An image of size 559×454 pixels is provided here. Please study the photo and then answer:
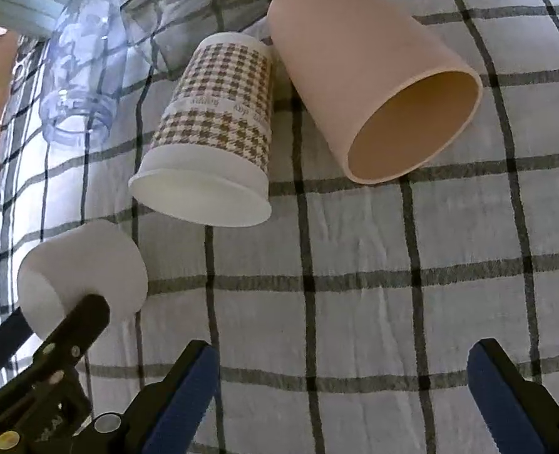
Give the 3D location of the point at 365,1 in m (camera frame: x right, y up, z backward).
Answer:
(0.035, 0.104, -0.152)

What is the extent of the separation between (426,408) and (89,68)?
29.7 centimetres

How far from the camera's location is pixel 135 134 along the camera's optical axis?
0.266 meters

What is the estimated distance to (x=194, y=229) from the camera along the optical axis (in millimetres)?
231

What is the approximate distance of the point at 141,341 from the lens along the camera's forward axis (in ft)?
0.764

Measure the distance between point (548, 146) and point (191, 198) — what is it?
0.193m

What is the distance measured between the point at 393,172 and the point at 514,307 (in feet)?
0.296

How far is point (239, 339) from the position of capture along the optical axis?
207mm

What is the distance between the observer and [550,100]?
16.6cm

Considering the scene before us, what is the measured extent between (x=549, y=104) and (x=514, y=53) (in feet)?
0.126

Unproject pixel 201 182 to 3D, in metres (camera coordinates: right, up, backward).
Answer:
(-0.037, 0.021, -0.180)

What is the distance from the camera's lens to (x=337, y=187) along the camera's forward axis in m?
0.202

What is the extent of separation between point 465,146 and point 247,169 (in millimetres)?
112

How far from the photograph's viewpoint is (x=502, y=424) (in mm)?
74

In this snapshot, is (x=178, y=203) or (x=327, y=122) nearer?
(x=327, y=122)

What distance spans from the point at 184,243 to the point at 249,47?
0.120 m

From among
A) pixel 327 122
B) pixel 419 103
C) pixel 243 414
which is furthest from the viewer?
pixel 243 414

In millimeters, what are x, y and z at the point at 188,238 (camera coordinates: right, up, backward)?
(-56, -7, -231)

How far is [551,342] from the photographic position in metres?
0.147

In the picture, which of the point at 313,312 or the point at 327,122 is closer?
the point at 327,122

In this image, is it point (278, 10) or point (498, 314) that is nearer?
point (498, 314)

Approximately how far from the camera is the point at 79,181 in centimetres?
28.3

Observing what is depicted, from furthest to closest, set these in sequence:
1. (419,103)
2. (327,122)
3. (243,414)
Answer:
(243,414)
(419,103)
(327,122)
